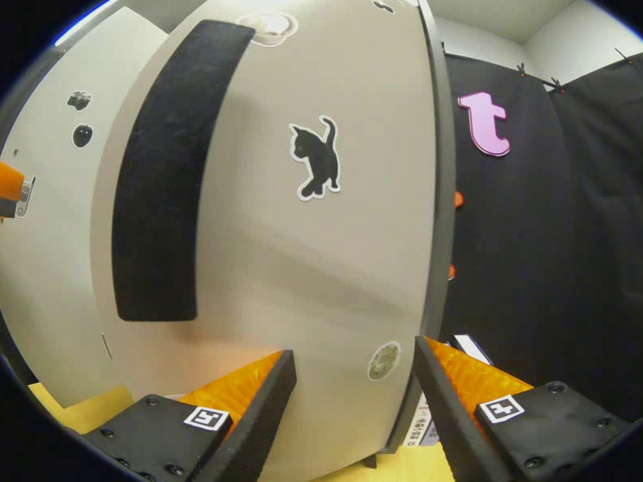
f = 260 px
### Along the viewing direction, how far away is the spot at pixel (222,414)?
6.7 centimeters

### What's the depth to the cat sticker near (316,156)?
13.8 centimeters

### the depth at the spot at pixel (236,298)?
11.8 centimeters

